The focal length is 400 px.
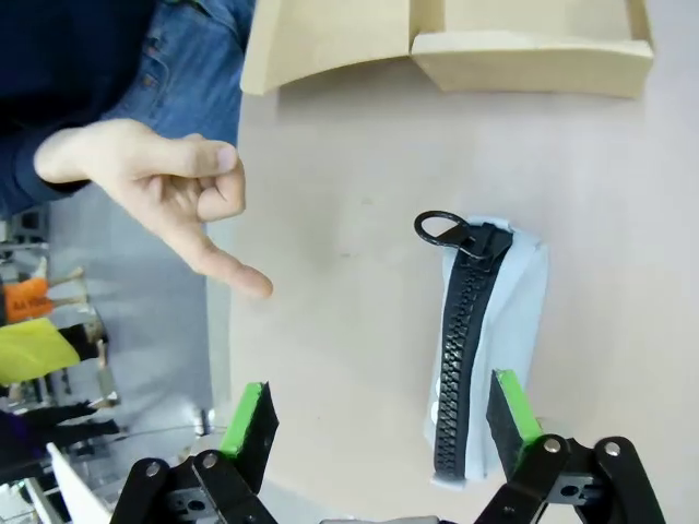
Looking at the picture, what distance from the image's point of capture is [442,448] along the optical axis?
272 mm

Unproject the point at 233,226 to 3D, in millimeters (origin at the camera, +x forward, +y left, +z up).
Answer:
(482, 148, 52)

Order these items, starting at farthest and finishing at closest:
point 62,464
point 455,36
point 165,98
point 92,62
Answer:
1. point 62,464
2. point 165,98
3. point 92,62
4. point 455,36

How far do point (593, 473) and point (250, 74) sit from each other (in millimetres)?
422

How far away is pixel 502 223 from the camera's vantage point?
0.851 ft

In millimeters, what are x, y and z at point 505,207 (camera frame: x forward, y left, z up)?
(322, -133, 52)

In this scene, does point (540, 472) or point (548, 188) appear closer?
point (540, 472)

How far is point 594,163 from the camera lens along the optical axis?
0.915ft

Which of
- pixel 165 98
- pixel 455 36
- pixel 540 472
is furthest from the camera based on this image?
pixel 165 98

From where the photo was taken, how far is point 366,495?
0.41m

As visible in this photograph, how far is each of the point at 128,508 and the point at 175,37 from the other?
1.832 feet

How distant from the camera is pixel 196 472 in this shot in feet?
0.29

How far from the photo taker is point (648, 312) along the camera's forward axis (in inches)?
10.34

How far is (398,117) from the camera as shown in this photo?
36.4cm

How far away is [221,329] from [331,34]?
164.6cm

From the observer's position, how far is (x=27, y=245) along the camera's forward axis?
289.0cm

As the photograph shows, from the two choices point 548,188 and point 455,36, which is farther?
point 548,188

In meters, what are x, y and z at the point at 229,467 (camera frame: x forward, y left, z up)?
(0.090, 0.031, -0.052)

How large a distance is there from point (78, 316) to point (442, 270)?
3165 millimetres

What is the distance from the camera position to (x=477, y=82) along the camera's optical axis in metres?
0.30

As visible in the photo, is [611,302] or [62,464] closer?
[611,302]

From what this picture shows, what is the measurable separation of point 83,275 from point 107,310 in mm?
483

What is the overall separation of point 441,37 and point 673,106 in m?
0.21
